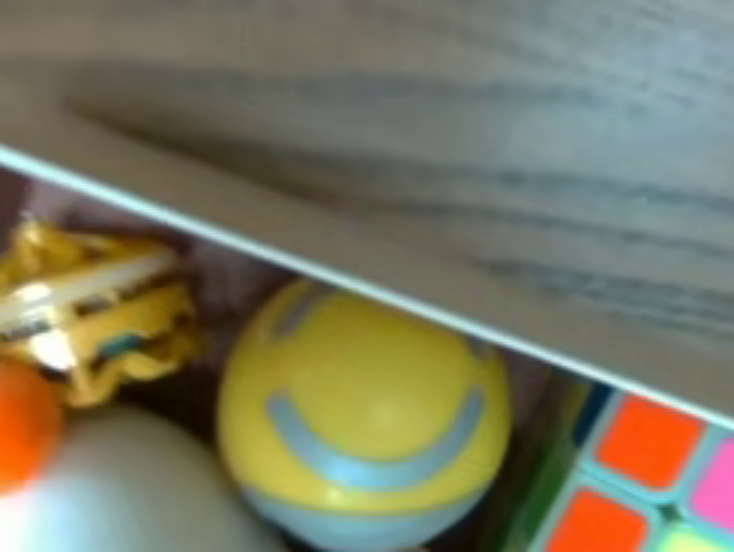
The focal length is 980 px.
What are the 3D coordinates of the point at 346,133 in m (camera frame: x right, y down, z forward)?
(-0.005, -0.032, 0.224)

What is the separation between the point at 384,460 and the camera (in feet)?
0.571

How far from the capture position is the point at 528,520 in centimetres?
18.2

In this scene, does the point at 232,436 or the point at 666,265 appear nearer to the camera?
the point at 232,436

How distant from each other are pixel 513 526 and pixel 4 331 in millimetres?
104

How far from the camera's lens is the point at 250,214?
0.610 feet

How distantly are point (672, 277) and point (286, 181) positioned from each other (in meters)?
0.091

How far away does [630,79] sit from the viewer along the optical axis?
0.718ft

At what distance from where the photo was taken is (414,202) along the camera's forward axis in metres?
0.225

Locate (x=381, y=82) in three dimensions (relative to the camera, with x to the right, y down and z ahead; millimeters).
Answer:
(3, -43, 223)

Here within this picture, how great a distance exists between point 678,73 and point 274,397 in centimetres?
11.6

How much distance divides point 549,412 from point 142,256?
3.62 inches

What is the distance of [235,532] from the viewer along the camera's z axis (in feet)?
0.595

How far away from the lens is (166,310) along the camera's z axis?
193 mm

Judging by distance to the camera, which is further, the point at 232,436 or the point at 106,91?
the point at 106,91

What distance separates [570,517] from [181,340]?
85mm

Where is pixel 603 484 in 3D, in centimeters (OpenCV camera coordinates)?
(4.2, 3.7, 17.1)

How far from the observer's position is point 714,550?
170mm

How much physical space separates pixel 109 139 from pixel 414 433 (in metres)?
0.101

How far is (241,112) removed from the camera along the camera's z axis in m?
0.226

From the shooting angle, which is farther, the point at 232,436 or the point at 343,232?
the point at 343,232
